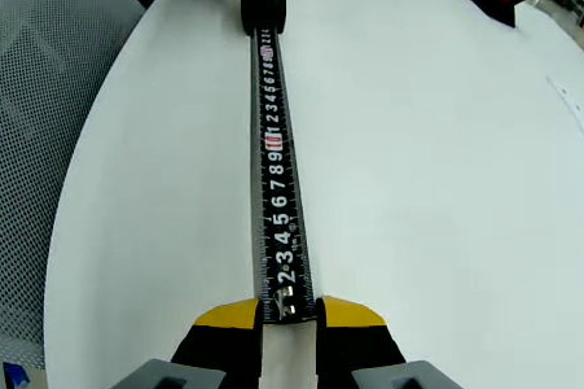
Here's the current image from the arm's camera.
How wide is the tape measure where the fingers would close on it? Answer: About 26 mm.
